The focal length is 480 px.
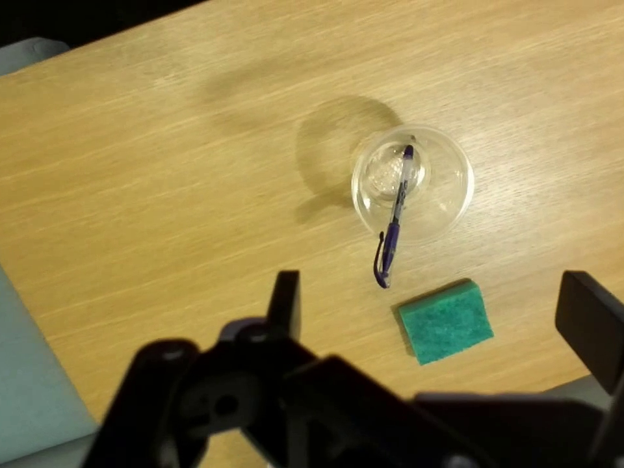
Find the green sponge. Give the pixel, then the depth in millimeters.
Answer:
[447,327], 466 millimeters

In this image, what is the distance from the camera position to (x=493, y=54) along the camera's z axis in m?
0.404

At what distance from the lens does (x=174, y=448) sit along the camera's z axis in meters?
0.085

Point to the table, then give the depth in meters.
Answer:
[178,195], 0.426 meters

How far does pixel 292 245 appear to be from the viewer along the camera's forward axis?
44.5 cm

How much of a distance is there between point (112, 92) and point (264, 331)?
1.152 feet

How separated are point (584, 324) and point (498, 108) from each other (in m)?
0.326

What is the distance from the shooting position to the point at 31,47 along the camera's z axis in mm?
687

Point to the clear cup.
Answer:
(445, 188)

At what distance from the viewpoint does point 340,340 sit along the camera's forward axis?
1.580 ft

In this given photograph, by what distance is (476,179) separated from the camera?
1.437 feet

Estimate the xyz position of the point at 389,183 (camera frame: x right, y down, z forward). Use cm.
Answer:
(7.1, -4.6, 43.1)

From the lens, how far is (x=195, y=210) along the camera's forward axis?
431 millimetres

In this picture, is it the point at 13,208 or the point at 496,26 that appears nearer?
the point at 496,26

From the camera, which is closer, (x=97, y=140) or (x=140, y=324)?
(x=97, y=140)

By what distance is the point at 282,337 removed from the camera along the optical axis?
0.377ft

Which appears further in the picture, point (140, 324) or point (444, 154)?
point (140, 324)

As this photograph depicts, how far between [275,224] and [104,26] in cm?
81.0

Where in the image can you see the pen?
[397,212]

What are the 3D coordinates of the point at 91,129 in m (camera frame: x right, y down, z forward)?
(-0.183, -0.087, 0.408)

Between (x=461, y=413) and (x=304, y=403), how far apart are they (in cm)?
3.0
